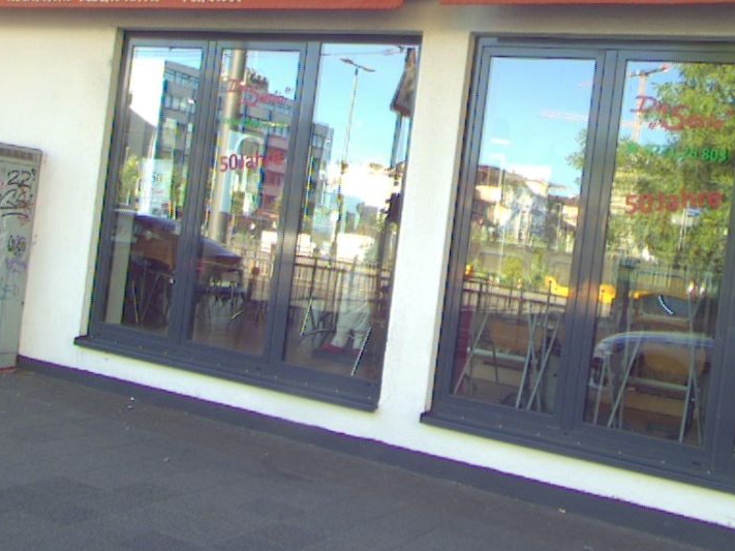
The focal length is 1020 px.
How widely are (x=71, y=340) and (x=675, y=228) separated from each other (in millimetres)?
4799

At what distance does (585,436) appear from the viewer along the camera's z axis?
235 inches

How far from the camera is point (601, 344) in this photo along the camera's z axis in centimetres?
638

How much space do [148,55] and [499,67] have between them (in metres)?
3.01

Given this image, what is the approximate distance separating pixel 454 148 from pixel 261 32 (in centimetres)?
175

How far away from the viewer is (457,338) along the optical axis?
6.43m

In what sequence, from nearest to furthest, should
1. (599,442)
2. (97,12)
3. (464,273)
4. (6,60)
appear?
(599,442) → (464,273) → (97,12) → (6,60)

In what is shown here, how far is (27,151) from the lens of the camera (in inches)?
317

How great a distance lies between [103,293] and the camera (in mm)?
7940

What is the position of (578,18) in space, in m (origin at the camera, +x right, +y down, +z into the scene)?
(1.25, -1.47, 6.03)

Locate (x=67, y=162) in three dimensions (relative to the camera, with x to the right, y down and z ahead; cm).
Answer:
(-237, -86, 805)

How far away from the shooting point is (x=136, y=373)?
764cm

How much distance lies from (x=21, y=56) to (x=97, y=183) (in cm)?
139

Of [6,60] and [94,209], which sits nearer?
[94,209]

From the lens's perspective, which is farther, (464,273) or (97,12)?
(97,12)

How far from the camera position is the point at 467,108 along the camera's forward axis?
6432mm

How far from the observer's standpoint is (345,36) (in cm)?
689

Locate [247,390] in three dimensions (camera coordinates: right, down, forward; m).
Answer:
(-0.84, 0.77, 7.14)

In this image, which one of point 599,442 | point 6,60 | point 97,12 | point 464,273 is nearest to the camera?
point 599,442

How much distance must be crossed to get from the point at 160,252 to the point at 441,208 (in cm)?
371

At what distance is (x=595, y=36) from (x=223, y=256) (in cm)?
552

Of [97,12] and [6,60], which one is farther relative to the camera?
[6,60]

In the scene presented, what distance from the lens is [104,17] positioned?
7.90m
